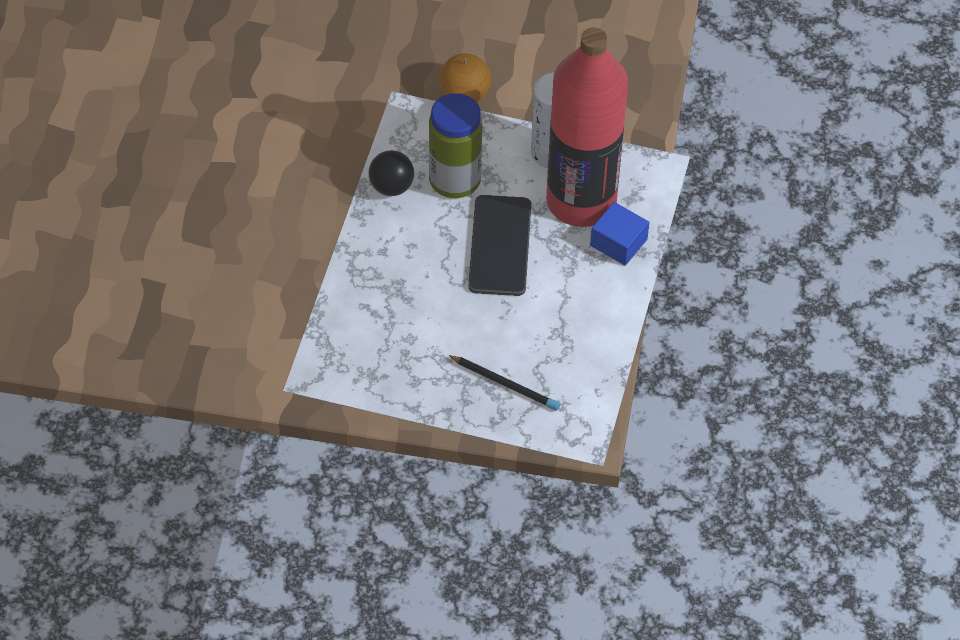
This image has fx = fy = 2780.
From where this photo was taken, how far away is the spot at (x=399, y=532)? About 12.8 feet.
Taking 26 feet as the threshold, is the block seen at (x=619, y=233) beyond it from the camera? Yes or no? No.
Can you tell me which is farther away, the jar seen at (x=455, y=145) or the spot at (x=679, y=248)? The spot at (x=679, y=248).
